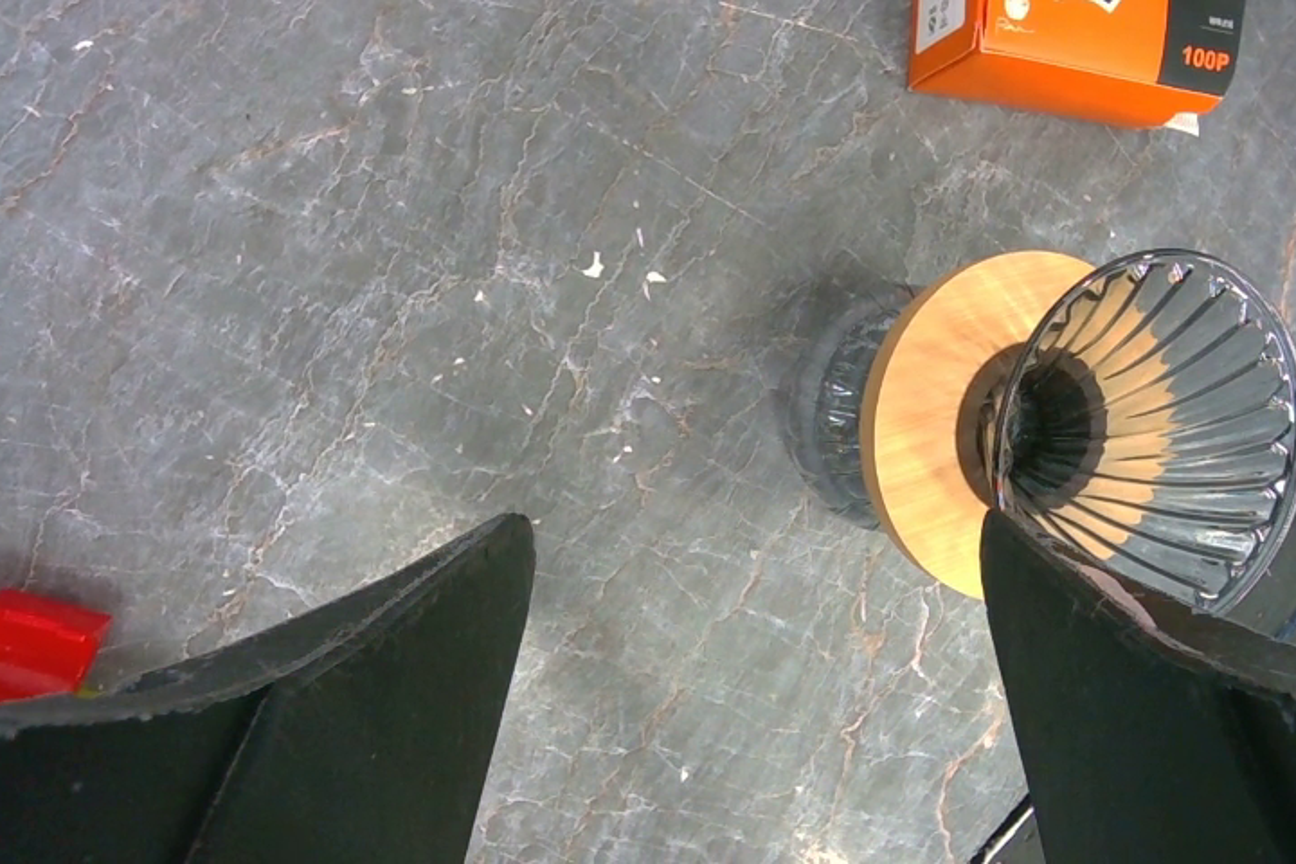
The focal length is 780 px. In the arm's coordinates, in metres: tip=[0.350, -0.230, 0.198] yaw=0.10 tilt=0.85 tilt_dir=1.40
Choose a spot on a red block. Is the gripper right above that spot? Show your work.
Red block: pixel (42, 630)
Where the gripper would land: (627, 449)
Error right in the image ≈ -0.194 m
Error up in the image ≈ -0.050 m
Image right, in the arm's axes = (cos(yaw), sin(yaw)) = (cos(0.10), sin(0.10)) = (0.995, 0.100)
Image up, in the arm's axes = (-sin(yaw), cos(yaw)) = (-0.100, 0.995)
Move = error right × image right + error up × image up = -0.194 × (0.995, 0.100) + (-0.050) × (-0.100, 0.995) = (-0.188, -0.069) m
Goal = tip + move = (0.350, -0.230) + (-0.188, -0.069) = (0.162, -0.299) m
Length of the move = √((-0.188)² + (-0.069)²) = 0.200 m
Lined up (within 0.02 m)? 0.200 ≥ 0.02, so no
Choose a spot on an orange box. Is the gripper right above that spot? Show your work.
Orange box: pixel (1113, 62)
Where the gripper would land: (627, 449)
Error right in the image ≈ 0.195 m
Error up in the image ≈ 0.158 m
Image right, in the arm's axes = (cos(yaw), sin(yaw)) = (cos(0.10), sin(0.10)) = (0.995, 0.100)
Image up, in the arm's axes = (-sin(yaw), cos(yaw)) = (-0.100, 0.995)
Move = error right × image right + error up × image up = 0.195 × (0.995, 0.100) + 0.158 × (-0.100, 0.995) = (0.178, 0.177) m
Goal = tip + move = (0.350, -0.230) + (0.178, 0.177) = (0.528, -0.053) m
Length of the move = √(0.178² + 0.177²) = 0.251 m
Lined up (within 0.02 m)? 0.251 ≥ 0.02, so no
